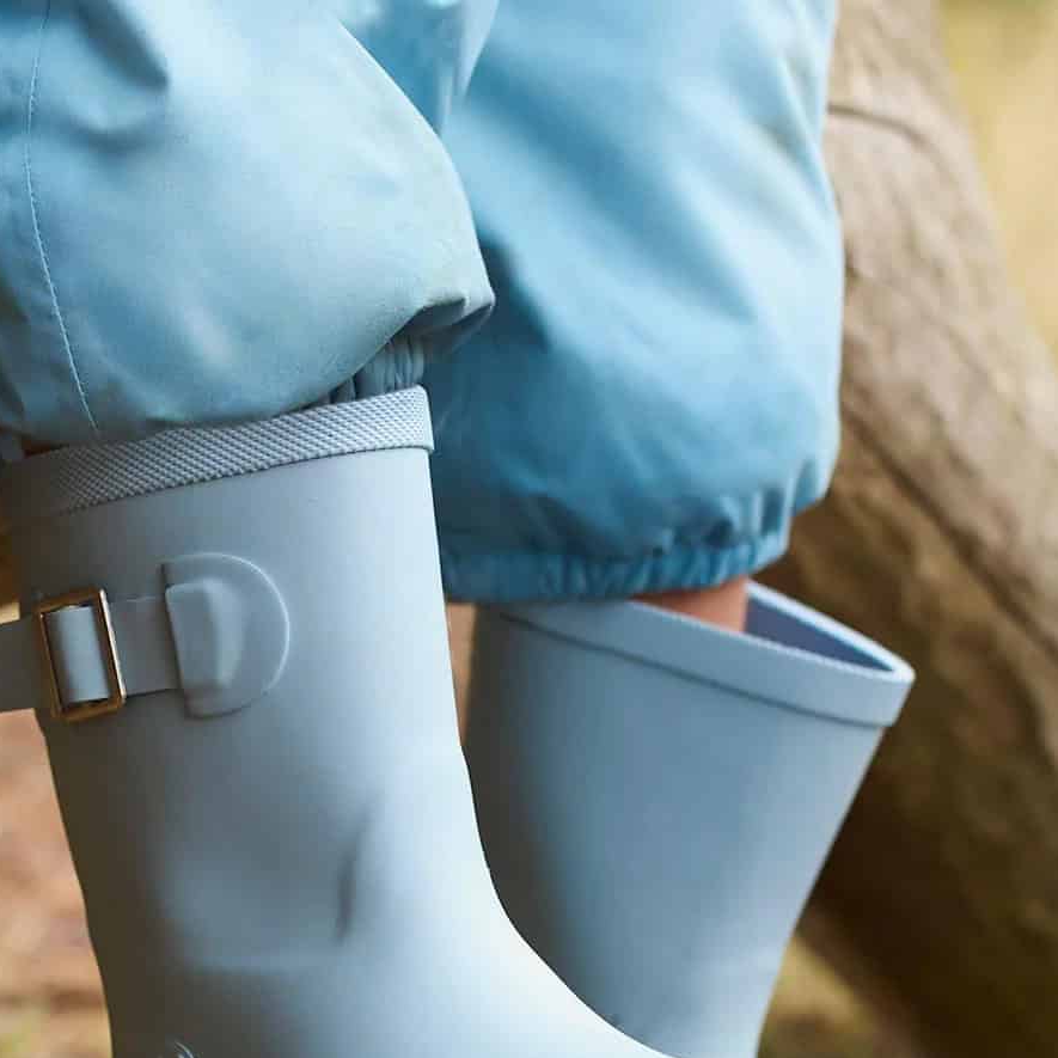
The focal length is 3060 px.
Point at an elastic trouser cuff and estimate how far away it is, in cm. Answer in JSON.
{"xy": [601, 570], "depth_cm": 72.9}
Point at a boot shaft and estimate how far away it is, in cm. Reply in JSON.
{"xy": [263, 758], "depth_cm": 66.0}
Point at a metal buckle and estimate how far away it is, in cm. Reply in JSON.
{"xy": [106, 647], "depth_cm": 66.0}
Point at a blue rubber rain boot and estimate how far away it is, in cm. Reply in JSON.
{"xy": [350, 924], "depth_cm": 66.4}
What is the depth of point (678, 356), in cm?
69.3
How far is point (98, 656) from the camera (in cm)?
66.4
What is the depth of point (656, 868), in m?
0.764
